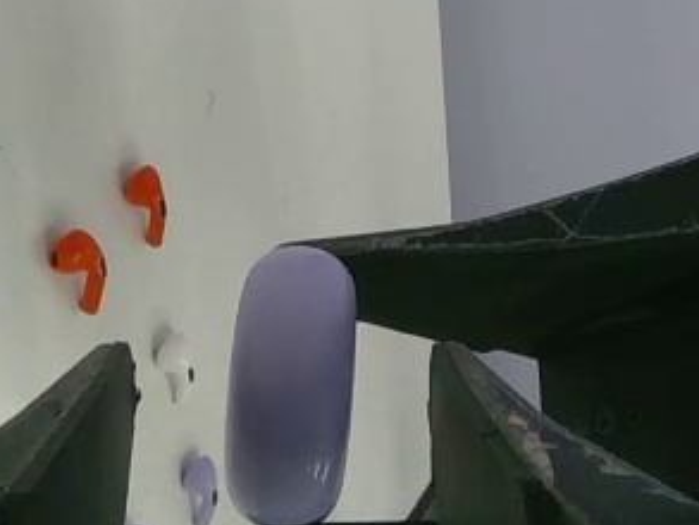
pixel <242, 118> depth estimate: 43 cm.
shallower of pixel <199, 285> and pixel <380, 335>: Pixel <199, 285>.
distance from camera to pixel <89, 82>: 32 cm.
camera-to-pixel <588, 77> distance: 76 cm.
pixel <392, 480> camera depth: 64 cm.
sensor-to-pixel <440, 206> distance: 73 cm.
